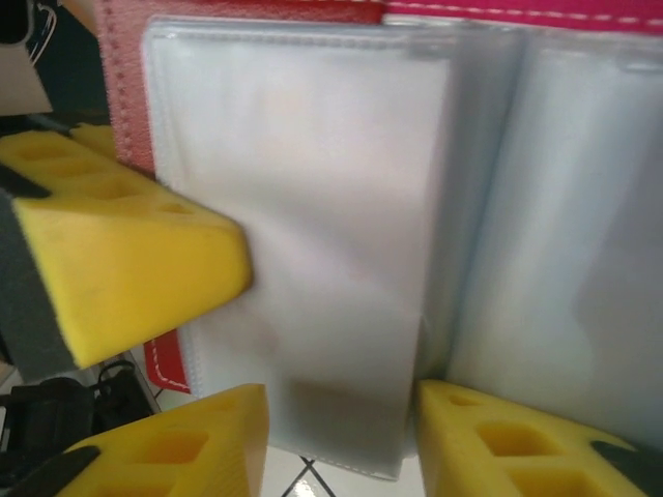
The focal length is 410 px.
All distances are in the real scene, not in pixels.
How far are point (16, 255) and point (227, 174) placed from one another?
0.135 ft

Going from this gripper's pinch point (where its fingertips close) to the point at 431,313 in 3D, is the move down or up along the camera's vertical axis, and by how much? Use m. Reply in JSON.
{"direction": "up", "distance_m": 0.023}

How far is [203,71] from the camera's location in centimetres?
7.1

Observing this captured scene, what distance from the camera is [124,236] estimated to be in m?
0.07

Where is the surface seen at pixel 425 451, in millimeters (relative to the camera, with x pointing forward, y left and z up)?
(83, -19, -41)

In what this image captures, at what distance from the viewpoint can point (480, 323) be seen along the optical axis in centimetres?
7.6

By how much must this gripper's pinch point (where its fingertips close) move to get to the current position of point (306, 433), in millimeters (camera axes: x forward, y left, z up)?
(4, 8, -9)

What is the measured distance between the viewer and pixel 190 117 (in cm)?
7.5

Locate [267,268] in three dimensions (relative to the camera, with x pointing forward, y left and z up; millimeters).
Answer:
(81, 13, -3)

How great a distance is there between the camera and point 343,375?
86 millimetres

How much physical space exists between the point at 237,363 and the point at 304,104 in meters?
0.06

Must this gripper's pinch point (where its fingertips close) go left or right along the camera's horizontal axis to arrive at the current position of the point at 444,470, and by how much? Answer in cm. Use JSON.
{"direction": "right", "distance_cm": 1.8}

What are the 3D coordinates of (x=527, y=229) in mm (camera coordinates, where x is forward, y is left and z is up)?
(63, -31, 4)

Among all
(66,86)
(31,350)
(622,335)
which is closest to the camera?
(622,335)

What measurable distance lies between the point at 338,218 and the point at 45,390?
0.41 m

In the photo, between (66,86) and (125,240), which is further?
(66,86)

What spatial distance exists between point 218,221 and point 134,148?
0.096 feet

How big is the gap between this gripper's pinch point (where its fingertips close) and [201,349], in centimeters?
3.6

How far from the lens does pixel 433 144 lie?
0.06 m

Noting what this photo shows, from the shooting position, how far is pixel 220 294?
81 mm

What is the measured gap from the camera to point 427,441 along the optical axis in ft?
0.27

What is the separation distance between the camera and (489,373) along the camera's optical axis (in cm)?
7.8

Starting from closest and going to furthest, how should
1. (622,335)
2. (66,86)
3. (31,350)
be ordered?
(622,335)
(31,350)
(66,86)

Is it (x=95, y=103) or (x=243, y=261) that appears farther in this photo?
(x=95, y=103)

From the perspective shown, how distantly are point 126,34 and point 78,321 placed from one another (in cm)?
5.5

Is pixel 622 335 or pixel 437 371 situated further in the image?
pixel 437 371

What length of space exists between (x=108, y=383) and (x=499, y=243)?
517 millimetres
